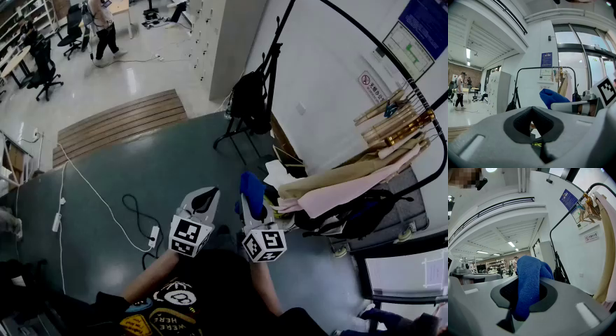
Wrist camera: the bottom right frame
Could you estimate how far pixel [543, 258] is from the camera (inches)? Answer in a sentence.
Seen from the camera, pixel [543, 258] lies at a depth of 65.1 inches.
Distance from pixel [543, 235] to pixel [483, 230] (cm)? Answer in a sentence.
Pixel [483, 230] and pixel [543, 235] sit about 236.9 centimeters from each other.
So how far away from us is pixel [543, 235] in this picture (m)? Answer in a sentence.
In camera coordinates, pixel [543, 235] has a depth of 2.120 meters.
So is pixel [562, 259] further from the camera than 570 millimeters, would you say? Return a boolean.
true
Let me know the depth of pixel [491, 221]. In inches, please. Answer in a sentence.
From the viewpoint of this photo, pixel [491, 221] is 40.6 inches away.
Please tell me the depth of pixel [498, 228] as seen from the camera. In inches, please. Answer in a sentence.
Seen from the camera, pixel [498, 228] lies at a depth of 65.6 inches.
